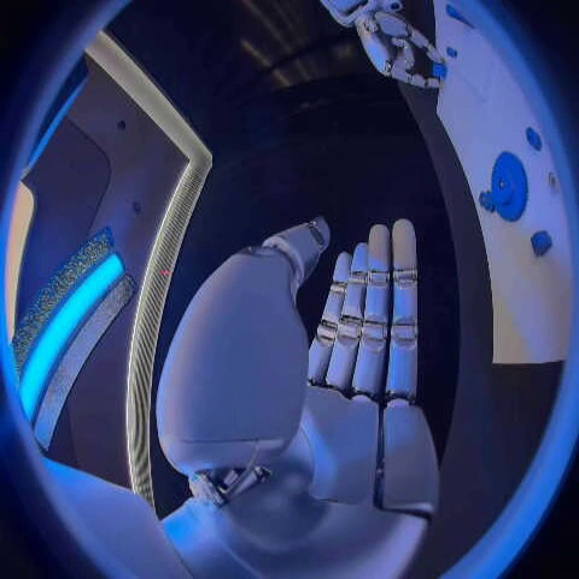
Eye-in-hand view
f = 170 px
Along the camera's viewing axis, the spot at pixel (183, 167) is 49.6 inches out.
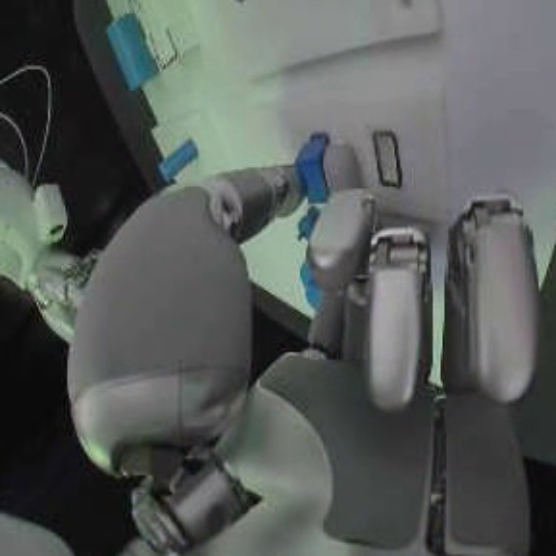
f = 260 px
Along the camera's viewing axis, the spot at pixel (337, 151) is 4.4 inches out.
